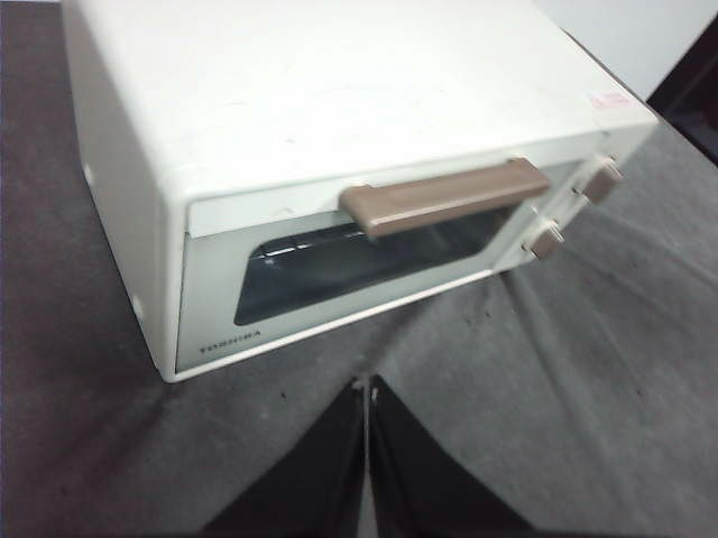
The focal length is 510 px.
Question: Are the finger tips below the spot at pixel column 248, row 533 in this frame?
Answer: no

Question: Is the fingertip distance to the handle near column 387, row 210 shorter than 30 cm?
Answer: yes

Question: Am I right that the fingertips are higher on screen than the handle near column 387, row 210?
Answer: no

